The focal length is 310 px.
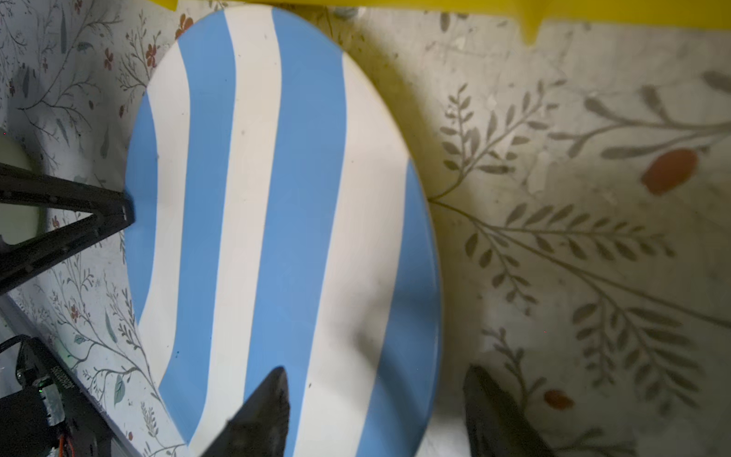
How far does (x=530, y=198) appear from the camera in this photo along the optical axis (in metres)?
0.082

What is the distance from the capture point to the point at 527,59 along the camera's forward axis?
0.254 feet

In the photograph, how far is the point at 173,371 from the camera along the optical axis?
0.184 m

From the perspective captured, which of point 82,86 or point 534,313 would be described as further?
point 82,86

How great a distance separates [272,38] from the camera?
112 mm

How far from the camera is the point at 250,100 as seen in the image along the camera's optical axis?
0.126m

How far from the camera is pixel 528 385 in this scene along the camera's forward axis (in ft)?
0.290

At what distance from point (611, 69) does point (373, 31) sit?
70mm

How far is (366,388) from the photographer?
0.110m

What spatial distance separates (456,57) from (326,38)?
0.043 meters

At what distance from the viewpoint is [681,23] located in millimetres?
60

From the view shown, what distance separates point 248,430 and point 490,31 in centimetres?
11.0

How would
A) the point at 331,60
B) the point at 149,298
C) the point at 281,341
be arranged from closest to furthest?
the point at 331,60 → the point at 281,341 → the point at 149,298

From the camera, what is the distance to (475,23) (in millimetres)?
83

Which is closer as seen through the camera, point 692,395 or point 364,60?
point 692,395

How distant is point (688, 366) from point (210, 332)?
6.97 inches

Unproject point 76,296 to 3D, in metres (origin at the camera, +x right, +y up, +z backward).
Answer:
(-0.255, -0.055, -0.291)

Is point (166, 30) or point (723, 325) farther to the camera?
point (166, 30)

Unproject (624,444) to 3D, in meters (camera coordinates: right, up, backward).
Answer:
(0.065, -0.050, -0.078)

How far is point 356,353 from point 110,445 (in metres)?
0.297

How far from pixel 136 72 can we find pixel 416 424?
23.2 cm

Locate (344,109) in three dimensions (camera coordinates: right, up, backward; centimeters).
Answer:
(-0.7, 3.7, -10.1)

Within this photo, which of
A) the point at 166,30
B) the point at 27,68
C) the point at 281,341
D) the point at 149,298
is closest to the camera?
the point at 281,341
